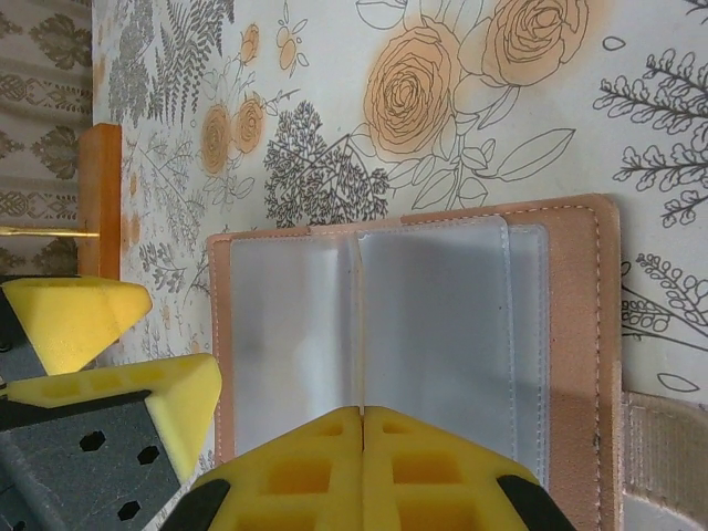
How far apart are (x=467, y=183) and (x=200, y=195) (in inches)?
7.51

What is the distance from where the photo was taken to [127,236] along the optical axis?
0.396 metres

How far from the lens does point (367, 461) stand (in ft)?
0.222

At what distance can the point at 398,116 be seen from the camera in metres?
0.138

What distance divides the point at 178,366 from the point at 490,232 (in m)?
0.111

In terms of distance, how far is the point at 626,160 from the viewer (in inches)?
3.51

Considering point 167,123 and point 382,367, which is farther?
point 167,123

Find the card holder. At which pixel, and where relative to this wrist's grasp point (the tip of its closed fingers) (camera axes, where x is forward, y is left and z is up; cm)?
[575,332], offset (0.1, -4.7, 2.1)

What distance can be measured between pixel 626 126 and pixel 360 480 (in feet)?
0.283

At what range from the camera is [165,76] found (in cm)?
30.9

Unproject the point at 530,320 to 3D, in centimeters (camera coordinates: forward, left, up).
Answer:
(10.2, -4.1, -1.3)

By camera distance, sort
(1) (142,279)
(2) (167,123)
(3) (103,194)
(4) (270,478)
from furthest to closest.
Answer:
(3) (103,194)
(1) (142,279)
(2) (167,123)
(4) (270,478)

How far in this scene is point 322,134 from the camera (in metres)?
0.169

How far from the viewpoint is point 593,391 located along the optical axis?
0.092m

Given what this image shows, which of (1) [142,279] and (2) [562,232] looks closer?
(2) [562,232]

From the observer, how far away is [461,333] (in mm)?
116

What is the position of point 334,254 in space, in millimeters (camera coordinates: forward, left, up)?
(153, 8, 4)

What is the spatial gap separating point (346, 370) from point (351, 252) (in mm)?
41
